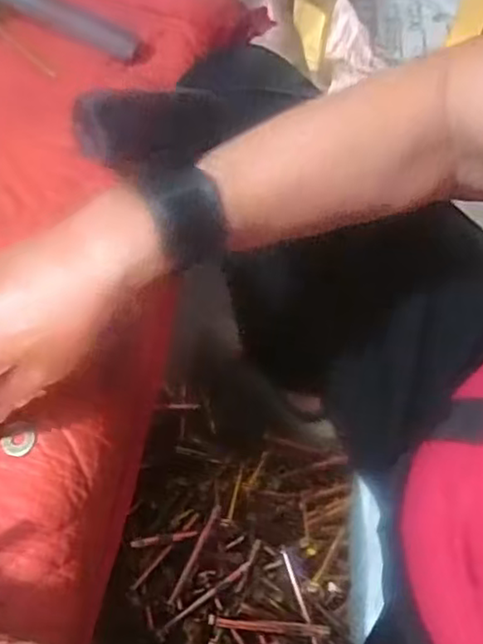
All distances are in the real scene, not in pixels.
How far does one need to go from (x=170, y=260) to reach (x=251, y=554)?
383mm

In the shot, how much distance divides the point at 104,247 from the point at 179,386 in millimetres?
629

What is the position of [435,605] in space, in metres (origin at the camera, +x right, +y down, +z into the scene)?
(0.101, 0.148, 0.340)

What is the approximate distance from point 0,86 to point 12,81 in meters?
0.01

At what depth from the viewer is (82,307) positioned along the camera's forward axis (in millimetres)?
318

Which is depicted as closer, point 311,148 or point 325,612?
point 311,148

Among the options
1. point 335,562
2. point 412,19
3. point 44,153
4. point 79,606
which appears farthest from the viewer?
point 412,19

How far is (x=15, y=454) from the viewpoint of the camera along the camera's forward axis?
1.266 ft

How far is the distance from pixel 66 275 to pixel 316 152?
13.2 cm

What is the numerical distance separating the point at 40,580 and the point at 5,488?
5.7 centimetres

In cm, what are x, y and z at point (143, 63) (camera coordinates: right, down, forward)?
(-8.7, -22.4, 60.2)

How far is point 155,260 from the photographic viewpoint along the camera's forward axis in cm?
31.7

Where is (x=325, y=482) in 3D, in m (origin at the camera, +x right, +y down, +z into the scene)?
(0.099, 0.190, 0.777)

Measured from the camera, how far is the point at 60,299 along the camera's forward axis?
31.5cm

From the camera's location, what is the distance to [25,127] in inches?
21.53

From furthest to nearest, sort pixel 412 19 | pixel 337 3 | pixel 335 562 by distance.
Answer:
pixel 412 19 > pixel 337 3 > pixel 335 562

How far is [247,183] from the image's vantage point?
1.090 ft

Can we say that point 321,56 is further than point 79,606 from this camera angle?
Yes

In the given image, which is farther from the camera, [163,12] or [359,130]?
[163,12]

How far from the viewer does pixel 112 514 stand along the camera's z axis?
1.297ft

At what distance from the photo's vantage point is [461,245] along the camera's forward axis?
0.52 meters

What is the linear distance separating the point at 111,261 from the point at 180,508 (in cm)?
38.8

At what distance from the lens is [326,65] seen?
1.25 meters
